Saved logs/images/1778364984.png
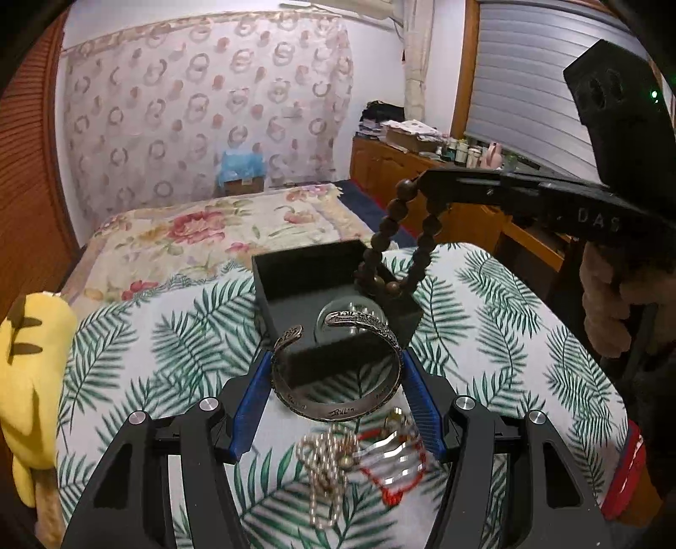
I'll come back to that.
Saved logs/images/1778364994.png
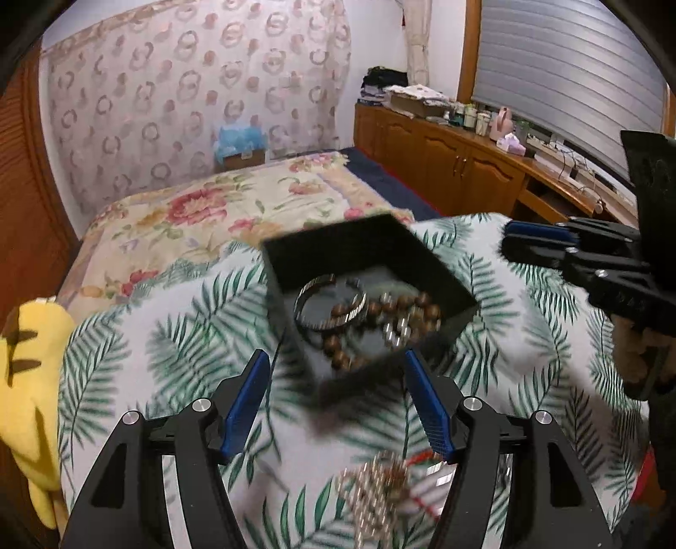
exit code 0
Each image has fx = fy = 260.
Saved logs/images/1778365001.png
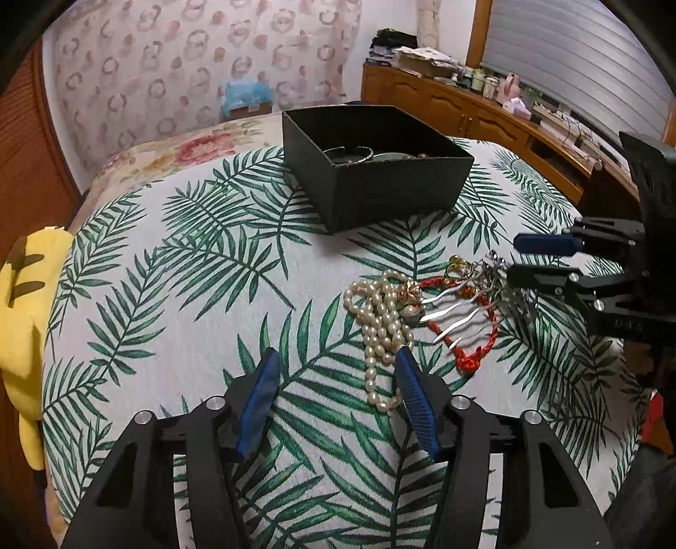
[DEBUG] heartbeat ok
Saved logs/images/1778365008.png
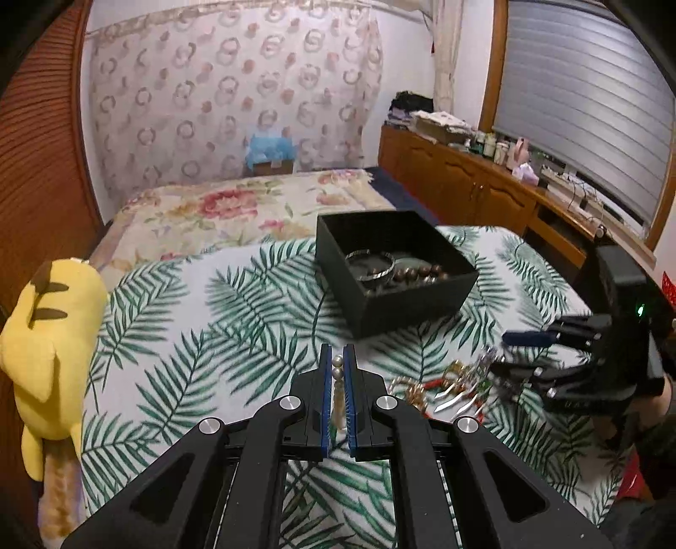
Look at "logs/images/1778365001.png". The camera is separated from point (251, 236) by 0.18 m.
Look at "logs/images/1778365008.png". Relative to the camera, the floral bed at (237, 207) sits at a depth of 1.00 m.
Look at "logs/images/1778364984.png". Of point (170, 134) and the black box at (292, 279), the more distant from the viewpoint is point (170, 134).
